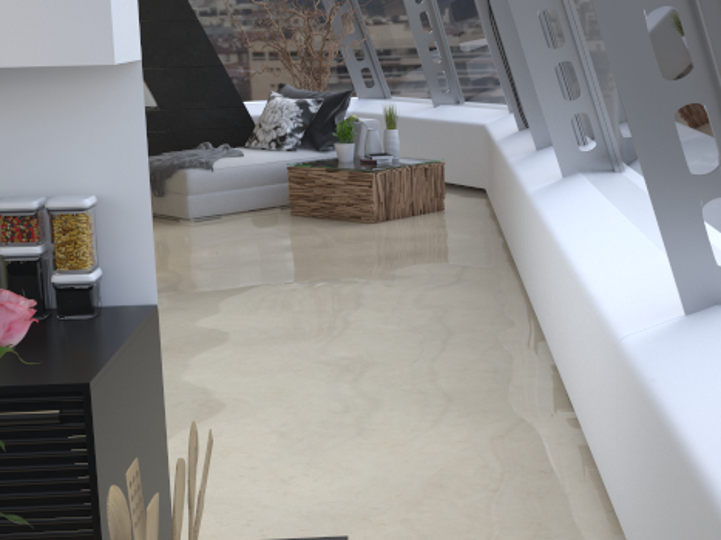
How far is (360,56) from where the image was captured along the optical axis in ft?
47.2

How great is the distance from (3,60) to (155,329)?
83 cm

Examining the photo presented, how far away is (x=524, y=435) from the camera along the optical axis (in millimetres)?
5282

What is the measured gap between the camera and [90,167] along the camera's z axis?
3781mm

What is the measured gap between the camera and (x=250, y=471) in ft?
16.6

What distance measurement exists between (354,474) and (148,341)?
1.46m

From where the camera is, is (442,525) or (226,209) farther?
(226,209)

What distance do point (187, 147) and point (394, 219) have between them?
10.3 feet

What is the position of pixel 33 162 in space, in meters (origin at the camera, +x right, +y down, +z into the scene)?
(-0.87, -0.29, 3.79)

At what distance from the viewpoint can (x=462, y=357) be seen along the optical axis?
21.4 feet

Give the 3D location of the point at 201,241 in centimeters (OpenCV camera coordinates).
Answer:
(-116, -21, 1023)

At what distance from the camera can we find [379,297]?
315 inches

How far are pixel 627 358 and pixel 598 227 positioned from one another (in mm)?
1979

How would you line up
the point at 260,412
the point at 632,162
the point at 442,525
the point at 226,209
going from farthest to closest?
the point at 226,209
the point at 632,162
the point at 260,412
the point at 442,525

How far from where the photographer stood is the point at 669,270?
4.68m

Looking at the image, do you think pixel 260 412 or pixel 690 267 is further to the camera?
pixel 260 412

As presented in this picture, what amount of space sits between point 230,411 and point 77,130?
7.51ft

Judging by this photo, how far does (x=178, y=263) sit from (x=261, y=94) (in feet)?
17.1

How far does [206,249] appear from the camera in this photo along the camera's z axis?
9.88 m

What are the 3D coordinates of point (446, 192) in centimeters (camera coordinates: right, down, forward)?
(79, -71, 1247)

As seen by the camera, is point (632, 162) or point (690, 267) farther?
point (632, 162)

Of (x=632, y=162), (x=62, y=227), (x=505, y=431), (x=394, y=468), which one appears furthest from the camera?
(x=632, y=162)

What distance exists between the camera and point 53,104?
3752 millimetres
